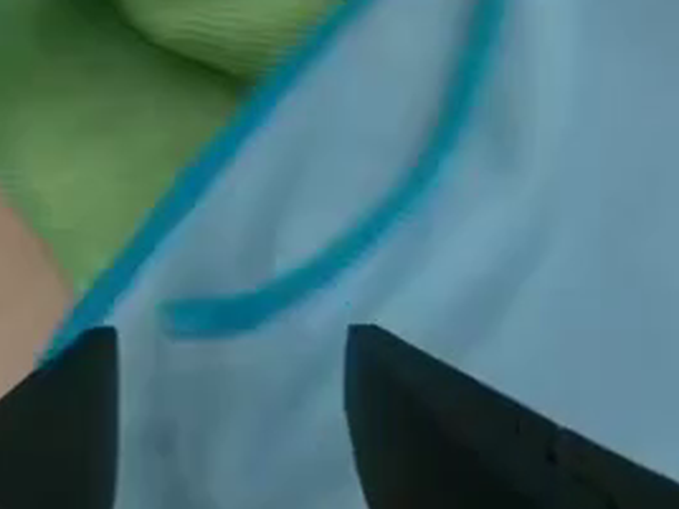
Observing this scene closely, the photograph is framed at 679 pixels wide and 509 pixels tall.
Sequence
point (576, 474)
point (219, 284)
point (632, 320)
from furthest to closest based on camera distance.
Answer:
point (632, 320)
point (219, 284)
point (576, 474)

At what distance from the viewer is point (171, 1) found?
0.185m

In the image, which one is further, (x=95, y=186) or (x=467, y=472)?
(x=95, y=186)

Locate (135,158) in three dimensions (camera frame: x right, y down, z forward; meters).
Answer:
(-0.045, -0.021, 0.176)

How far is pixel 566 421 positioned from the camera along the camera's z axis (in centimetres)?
16.9

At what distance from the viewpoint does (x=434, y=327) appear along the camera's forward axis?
0.166 meters

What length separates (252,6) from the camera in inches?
7.30

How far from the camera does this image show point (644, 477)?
0.241 feet

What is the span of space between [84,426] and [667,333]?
133mm

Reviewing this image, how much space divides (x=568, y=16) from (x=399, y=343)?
0.354 ft

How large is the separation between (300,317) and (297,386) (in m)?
0.013

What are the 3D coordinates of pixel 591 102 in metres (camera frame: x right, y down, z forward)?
(0.051, -0.032, 0.186)

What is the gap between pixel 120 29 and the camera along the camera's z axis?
0.622ft

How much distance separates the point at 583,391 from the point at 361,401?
0.081 m

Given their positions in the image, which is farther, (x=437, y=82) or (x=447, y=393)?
(x=437, y=82)

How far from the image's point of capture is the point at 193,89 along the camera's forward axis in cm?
18.9

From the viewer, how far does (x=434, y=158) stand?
0.568ft

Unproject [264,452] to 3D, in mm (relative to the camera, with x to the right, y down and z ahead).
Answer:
(-14, 36, 153)

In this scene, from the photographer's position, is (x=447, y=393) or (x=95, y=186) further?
(x=95, y=186)

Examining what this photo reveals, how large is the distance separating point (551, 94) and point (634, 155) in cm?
2.2

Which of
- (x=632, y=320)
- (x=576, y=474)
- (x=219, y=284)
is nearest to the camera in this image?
(x=576, y=474)

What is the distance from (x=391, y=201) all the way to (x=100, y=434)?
0.097 meters

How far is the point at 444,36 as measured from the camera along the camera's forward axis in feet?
0.581
